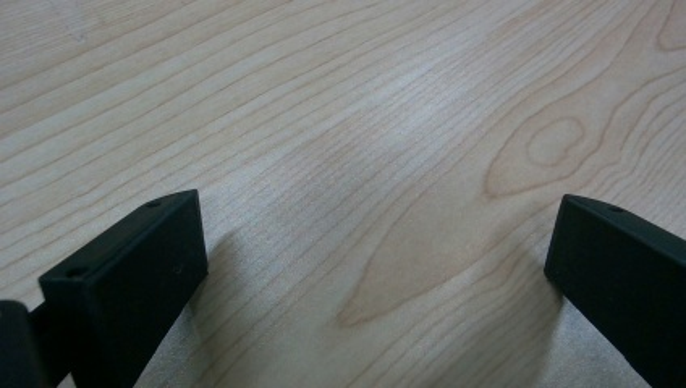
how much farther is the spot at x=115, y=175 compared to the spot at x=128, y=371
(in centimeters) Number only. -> 4.9
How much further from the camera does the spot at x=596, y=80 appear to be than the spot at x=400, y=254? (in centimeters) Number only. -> 2.5
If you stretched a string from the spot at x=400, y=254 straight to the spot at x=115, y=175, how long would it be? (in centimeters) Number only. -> 9.1
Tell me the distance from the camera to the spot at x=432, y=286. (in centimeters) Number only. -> 9.5
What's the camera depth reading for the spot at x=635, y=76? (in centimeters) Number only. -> 12.5
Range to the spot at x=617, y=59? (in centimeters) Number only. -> 12.9
